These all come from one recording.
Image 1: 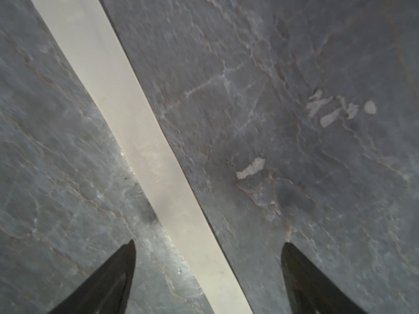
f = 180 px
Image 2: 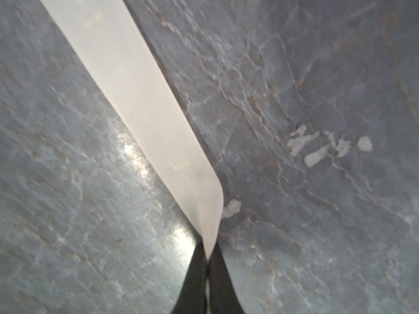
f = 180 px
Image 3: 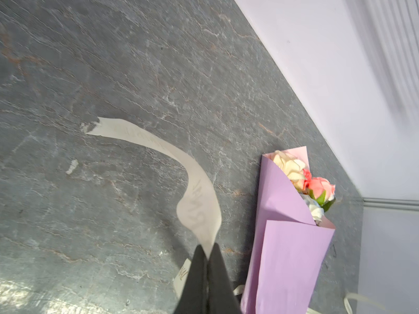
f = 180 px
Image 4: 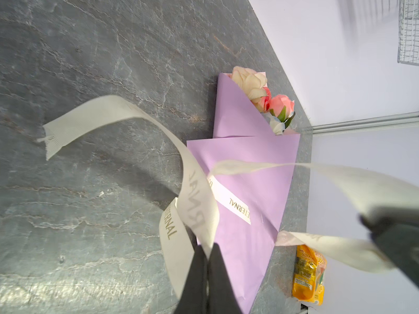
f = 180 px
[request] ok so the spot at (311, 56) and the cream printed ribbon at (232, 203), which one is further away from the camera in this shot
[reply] spot at (311, 56)
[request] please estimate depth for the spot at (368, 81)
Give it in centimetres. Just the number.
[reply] 61.9
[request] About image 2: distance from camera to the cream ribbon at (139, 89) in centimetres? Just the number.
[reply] 7.3
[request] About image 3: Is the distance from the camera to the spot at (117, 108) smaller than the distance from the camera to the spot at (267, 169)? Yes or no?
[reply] yes
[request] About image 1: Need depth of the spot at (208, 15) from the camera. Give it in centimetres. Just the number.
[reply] 8.2
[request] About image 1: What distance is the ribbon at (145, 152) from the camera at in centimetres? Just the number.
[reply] 9.9
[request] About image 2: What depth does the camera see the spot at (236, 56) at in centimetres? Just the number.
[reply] 7.0
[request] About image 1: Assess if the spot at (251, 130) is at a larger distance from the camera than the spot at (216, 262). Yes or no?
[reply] no
